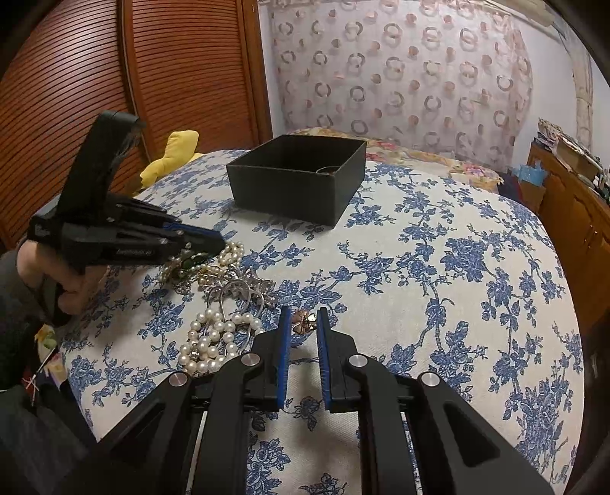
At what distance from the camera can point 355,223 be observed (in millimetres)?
235

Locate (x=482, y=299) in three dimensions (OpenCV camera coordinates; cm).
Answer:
(14.8, 3.5, 15.1)

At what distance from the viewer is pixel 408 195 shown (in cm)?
27.1

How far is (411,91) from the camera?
1406 mm

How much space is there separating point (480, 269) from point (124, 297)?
0.346 meters

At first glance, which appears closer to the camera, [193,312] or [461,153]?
[193,312]

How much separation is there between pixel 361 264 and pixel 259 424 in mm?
144

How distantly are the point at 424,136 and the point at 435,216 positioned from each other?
75.27 inches

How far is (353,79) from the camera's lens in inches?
60.88

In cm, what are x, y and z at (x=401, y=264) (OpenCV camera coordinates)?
(8.3, 0.6, 18.8)

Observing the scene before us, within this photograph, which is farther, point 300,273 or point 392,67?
point 392,67

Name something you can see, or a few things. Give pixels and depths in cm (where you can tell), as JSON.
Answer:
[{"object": "yellow plush", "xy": [175, 152], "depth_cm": 59.0}, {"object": "box", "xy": [297, 183], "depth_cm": 21.3}, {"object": "wooden slatted door", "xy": [76, 95]}]

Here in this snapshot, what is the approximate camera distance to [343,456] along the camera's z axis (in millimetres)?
91

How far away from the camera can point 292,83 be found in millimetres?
1775

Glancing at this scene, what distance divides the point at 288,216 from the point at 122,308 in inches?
7.81

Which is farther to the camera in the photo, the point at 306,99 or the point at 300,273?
the point at 306,99

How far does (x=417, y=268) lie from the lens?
0.597ft

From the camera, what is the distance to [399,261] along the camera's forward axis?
0.191m
